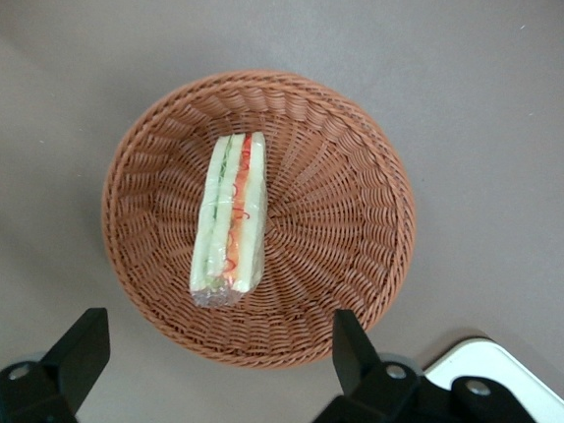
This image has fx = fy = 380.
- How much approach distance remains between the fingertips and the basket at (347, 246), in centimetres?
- 22.1 centimetres
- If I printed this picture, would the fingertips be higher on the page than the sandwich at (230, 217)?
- No
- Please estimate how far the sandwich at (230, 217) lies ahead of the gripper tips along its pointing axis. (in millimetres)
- 150 millimetres
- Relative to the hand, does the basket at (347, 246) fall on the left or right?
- Right
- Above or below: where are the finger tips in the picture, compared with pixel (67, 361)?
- Above
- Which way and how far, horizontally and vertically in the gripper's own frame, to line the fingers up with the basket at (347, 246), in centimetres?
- Right: 11.0 centimetres, down: 4.0 centimetres
